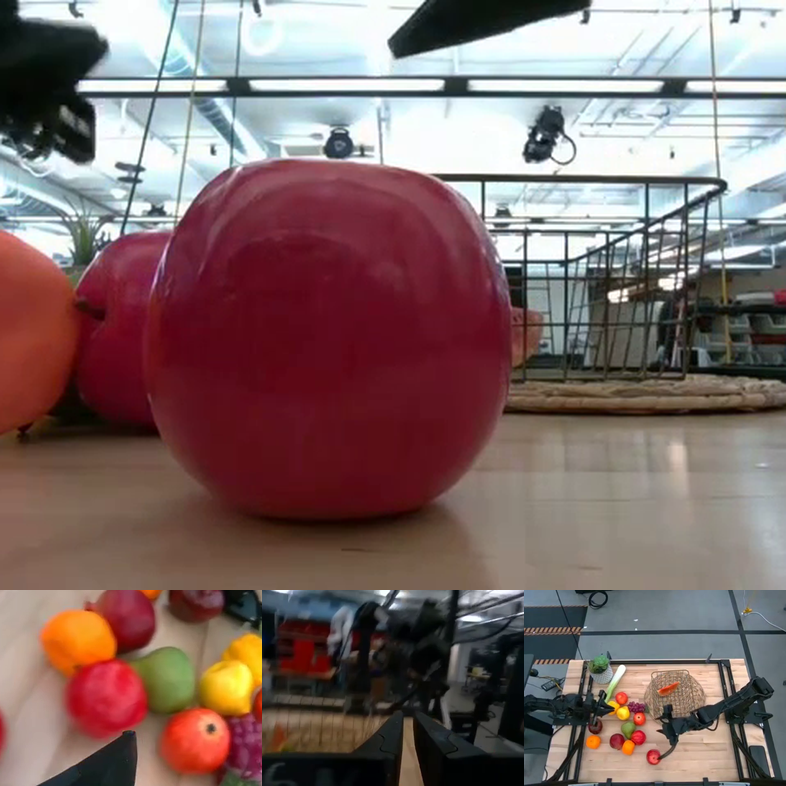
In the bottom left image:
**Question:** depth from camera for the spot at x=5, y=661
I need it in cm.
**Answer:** 31.1 centimetres

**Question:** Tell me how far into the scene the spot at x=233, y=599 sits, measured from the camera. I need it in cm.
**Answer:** 48.0 centimetres

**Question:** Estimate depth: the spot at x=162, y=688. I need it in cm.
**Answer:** 29.1 centimetres

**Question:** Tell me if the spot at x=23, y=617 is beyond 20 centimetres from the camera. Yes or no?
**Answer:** yes

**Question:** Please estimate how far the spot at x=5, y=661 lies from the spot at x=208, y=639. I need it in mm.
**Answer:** 302 millimetres

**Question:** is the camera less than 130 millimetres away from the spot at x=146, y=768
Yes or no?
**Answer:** no

